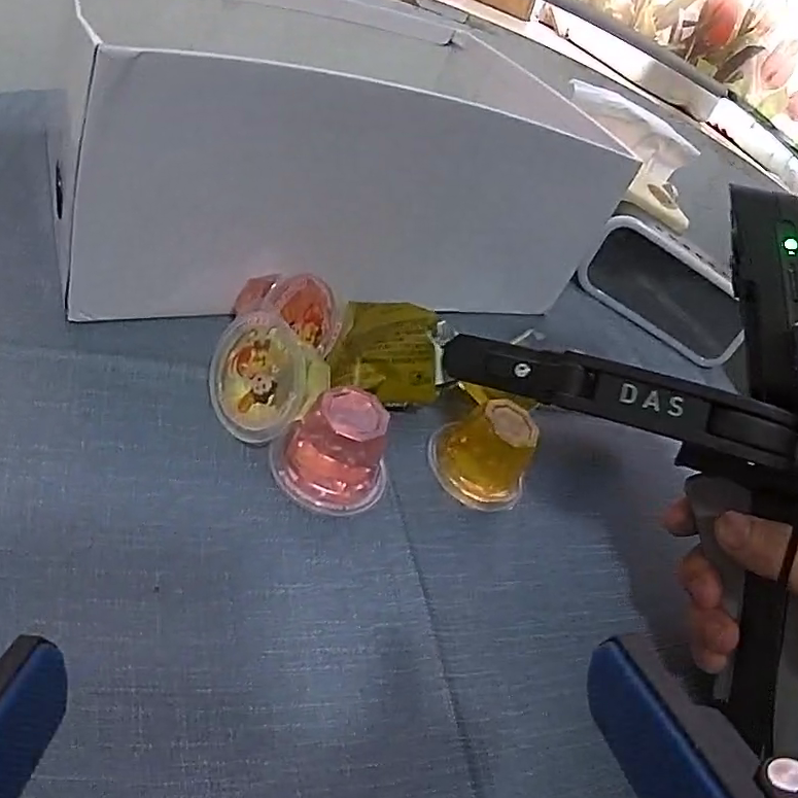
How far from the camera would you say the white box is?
around 20.6 cm
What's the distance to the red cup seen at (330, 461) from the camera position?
around 22.5 cm
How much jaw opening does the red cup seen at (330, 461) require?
around 4.5 cm
